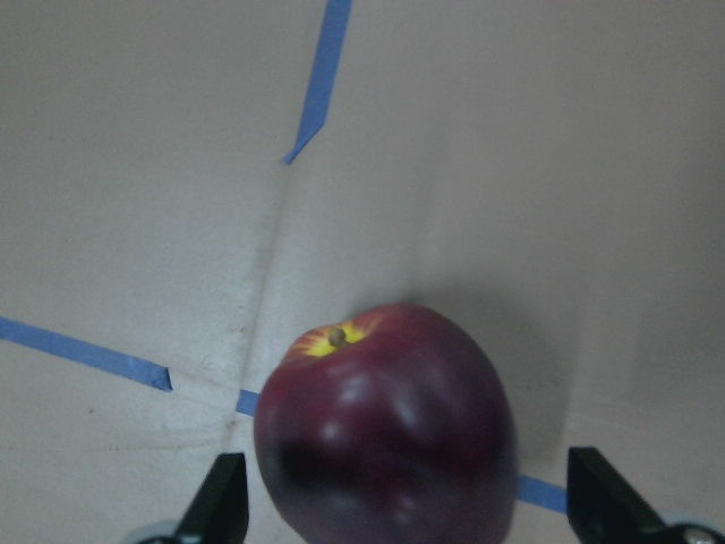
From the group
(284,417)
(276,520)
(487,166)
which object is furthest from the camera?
(276,520)

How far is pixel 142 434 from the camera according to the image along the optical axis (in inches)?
8.96

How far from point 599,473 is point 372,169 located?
0.425 feet

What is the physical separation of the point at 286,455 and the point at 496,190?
12.0 cm

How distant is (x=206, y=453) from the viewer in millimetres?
223

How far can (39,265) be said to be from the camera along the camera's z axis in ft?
0.76

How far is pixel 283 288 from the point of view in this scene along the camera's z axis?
21.3 cm

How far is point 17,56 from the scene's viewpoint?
22.9 cm

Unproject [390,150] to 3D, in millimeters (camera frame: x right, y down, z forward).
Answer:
(10, -48, 203)

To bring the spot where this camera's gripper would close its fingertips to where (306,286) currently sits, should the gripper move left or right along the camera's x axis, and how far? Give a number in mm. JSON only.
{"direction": "left", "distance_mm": 35}

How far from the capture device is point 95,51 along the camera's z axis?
0.22m

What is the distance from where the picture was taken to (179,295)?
221 millimetres

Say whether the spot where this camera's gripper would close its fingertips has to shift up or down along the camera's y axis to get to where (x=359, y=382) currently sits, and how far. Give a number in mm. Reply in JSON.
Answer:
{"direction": "up", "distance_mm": 24}

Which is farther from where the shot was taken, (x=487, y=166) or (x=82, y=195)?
(x=82, y=195)

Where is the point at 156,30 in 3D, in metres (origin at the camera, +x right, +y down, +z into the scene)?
(-0.086, -0.101, 0.217)

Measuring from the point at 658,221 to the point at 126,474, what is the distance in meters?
0.24

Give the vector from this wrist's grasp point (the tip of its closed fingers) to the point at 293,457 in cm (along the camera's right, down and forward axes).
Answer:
(-3.5, 0.1, 0.9)

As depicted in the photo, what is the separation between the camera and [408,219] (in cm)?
20.3

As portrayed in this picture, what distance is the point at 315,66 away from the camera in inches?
8.13

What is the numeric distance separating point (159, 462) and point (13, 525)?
0.08m

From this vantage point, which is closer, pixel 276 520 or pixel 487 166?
pixel 487 166

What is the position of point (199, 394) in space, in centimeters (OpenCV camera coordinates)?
(-6.9, 5.1, 22.2)

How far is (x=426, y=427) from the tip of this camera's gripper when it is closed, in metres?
0.01

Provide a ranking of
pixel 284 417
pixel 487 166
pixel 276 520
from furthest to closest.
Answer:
pixel 276 520
pixel 487 166
pixel 284 417

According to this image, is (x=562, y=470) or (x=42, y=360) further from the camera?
(x=42, y=360)

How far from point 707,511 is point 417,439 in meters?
0.12

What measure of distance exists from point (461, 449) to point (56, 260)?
7.43 inches
